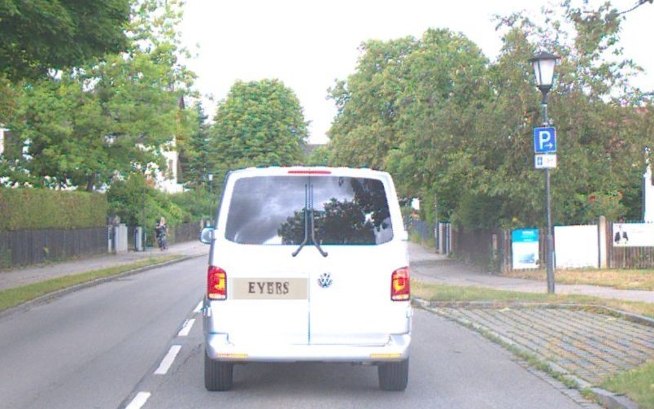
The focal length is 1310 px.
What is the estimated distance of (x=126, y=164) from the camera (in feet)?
167

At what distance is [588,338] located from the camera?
53.7 ft

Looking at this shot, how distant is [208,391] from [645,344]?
6090 mm

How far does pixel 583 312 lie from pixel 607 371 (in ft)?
23.9

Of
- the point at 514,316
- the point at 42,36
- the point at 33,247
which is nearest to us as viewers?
the point at 514,316

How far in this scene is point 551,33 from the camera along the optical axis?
102 ft

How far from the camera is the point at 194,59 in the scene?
5205cm

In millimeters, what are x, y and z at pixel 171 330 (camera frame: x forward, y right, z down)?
(18709, -2216, 1710)

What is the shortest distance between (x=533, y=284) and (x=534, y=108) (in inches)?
183

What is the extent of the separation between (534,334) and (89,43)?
31.7 ft

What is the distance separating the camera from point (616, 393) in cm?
1103

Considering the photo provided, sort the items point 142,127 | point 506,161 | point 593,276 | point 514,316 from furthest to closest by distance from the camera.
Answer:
point 142,127 > point 506,161 > point 593,276 > point 514,316

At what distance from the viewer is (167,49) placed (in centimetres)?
4941

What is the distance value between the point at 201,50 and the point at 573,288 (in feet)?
96.3

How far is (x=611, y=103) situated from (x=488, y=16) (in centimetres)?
345

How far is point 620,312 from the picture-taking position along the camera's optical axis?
19718mm

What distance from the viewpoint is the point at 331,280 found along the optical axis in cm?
1084

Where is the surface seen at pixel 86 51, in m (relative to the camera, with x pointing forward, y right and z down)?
(22.32, -4.07, -2.47)

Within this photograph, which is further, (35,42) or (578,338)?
(35,42)

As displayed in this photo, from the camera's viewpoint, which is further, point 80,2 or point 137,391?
point 80,2

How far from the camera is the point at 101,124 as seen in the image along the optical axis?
167 feet

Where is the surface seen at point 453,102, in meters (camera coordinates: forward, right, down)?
(33.43, 3.23, -2.50)

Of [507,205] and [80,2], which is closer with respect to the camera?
[80,2]
